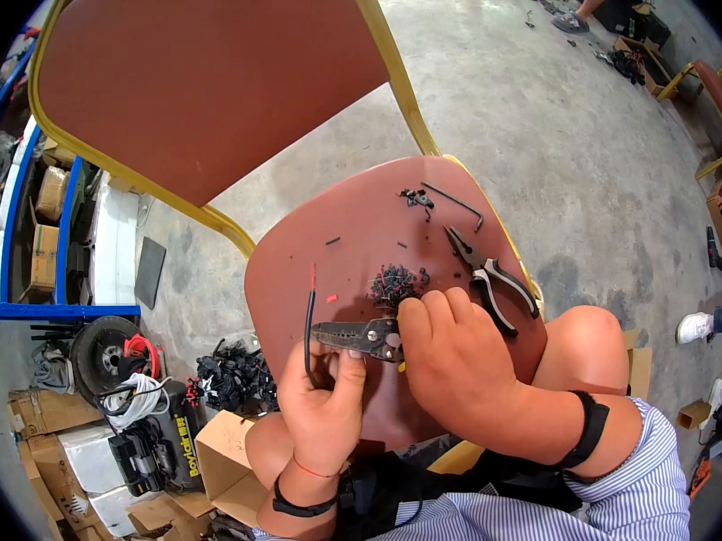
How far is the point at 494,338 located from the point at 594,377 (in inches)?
6.09

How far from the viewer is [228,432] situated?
2.117 ft

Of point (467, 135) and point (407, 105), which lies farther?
point (467, 135)

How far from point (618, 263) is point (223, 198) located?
4.868 feet

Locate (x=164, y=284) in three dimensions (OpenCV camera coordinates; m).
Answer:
(-0.956, 0.064, 1.097)

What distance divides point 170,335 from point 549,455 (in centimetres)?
141.0

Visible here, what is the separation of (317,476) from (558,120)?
1.128 m

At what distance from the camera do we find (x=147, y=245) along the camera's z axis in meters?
1.156

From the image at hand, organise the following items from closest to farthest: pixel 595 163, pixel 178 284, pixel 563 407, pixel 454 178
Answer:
1. pixel 563 407
2. pixel 454 178
3. pixel 595 163
4. pixel 178 284

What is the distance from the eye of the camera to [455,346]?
194 millimetres

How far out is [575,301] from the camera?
643 mm

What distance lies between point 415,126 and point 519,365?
37.8 cm

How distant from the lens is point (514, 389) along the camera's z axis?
0.184 m

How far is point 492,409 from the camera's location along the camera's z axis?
173 mm

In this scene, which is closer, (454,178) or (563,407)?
(563,407)

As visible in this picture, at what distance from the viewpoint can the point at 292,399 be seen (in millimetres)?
202

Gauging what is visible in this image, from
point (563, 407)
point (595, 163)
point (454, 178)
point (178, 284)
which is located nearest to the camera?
point (563, 407)

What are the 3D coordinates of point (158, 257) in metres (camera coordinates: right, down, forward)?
(-1.000, -0.071, 1.104)

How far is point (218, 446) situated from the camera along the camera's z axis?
600 millimetres

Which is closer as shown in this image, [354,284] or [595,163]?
[354,284]

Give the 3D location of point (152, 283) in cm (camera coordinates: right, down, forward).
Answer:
(-105.3, 6.1, 110.8)

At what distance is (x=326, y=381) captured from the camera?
0.808 ft

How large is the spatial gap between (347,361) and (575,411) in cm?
20.6
